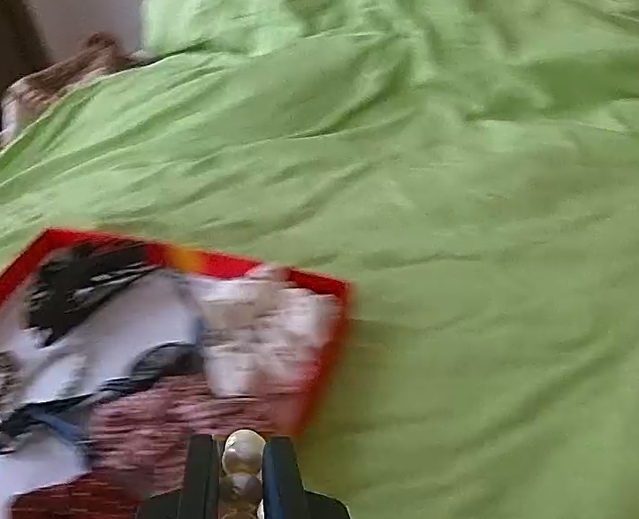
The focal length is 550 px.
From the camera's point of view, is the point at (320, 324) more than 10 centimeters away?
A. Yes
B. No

A

